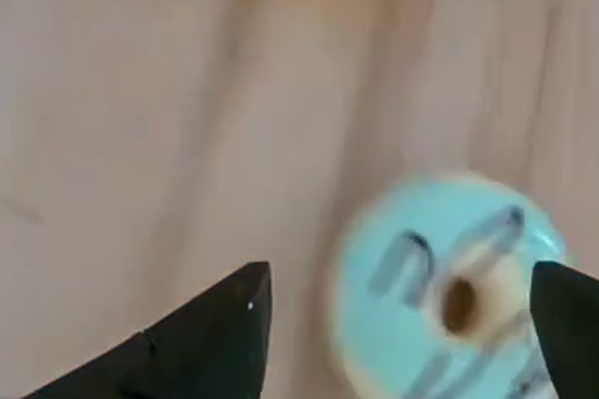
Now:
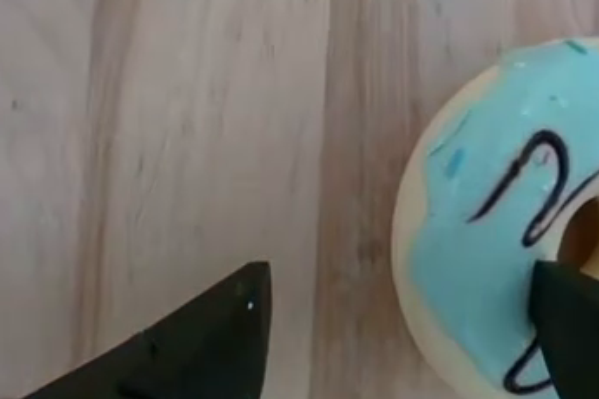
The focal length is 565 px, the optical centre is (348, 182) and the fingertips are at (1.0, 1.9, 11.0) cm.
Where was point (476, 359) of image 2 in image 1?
[384, 384]
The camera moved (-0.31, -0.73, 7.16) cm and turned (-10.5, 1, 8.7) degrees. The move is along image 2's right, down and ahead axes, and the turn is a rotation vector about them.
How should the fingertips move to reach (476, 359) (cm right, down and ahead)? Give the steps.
In image 1: (384, 384)
Lens distortion: small
Corrected for the turn = (384, 384) rotated by (10.5, -1, -8.7) degrees = (394, 267)
Shift in y = 267 − 359 = -92 px
Pixels from centre = 267 − 182 = 85 px
Depth = (focal length × move down − pixels from centre × move ahead) ÷ shift = (565 × (-0.73) − 85 × 7.16) ÷ (-92) = (-412.45 − 608.6) ÷ (-92) = -1021.05 ÷ (-92) = 11.1 cm
Right of the camera = (x − centre x) × depth ÷ focal length = (476 − 348) × 11.1 ÷ 565 = 2.5 cm
Down from the camera = (y − centre y) × depth ÷ focal length = (359 − 182) × 11.1 ÷ 565 = 3.5 cm
From the fingertips = (right, down, depth) − fingertips = (2.5, 3.5, 11.1) − (1.0, 1.9, 11.0) = (1.5, 1.6, 0.1) cm
Is that point where the fingertips would close? maybe
